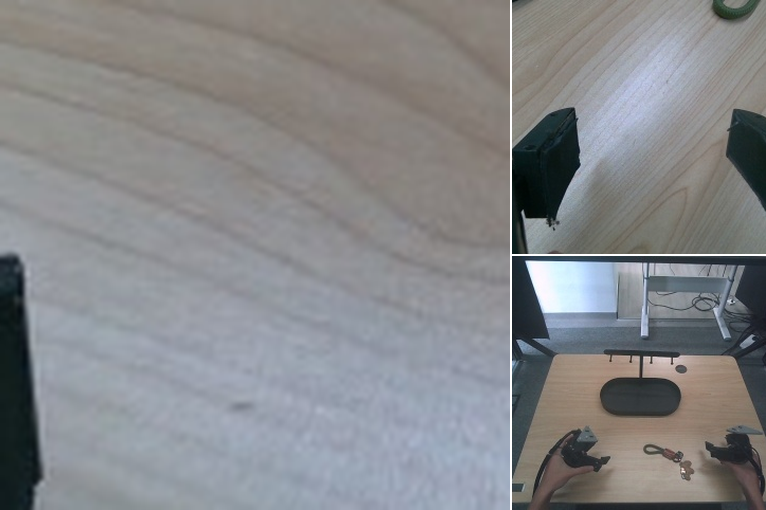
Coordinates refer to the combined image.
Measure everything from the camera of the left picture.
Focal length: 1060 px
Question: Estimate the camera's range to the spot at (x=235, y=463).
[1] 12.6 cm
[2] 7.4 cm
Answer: [1] 12.6 cm

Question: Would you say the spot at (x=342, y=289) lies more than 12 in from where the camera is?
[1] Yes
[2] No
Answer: [2] No

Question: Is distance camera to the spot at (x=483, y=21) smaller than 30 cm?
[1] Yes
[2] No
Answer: [1] Yes

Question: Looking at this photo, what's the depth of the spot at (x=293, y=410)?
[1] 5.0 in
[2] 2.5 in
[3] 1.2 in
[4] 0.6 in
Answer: [1] 5.0 in

